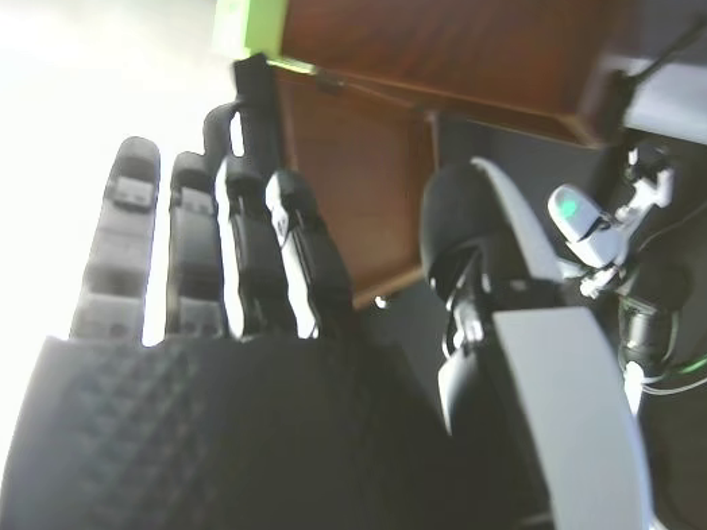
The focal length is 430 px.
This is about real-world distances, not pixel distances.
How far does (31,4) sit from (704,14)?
463 millimetres

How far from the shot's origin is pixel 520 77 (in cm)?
15.7

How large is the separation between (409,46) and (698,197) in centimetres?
70.3

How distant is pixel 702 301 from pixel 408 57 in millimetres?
749

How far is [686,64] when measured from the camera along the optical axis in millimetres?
276

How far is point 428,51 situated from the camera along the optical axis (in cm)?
16.9

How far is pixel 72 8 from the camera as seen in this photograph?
0.358 m

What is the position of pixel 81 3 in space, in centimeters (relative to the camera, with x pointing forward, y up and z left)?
(36.1, 22.8, 23.6)

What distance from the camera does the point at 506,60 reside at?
158 millimetres

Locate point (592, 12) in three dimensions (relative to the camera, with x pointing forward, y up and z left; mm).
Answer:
(144, 84, -79)

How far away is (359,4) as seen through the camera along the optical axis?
176 mm

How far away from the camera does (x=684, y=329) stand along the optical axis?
0.687 meters

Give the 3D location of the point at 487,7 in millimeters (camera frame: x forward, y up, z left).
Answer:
(157, 93, -48)

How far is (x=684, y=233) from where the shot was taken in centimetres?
67.5

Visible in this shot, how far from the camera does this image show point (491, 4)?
0.513ft
